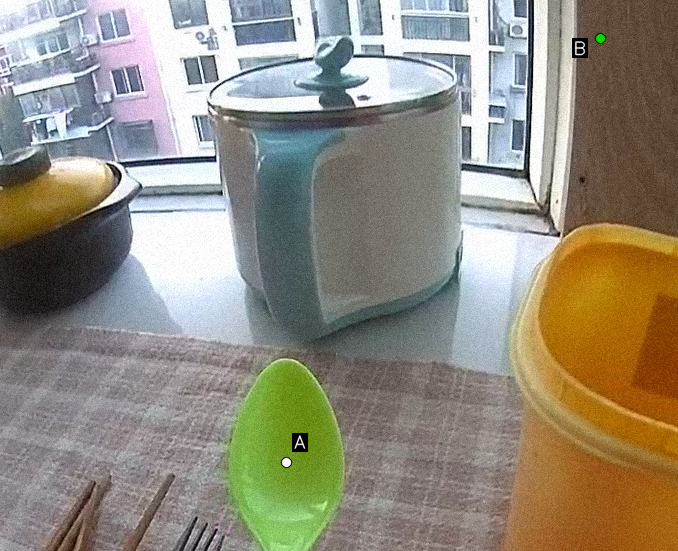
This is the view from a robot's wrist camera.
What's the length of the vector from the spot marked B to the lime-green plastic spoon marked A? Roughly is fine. ~15in.
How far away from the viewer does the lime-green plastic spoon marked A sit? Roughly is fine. ~5in.
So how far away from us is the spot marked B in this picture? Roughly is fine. ~14in.
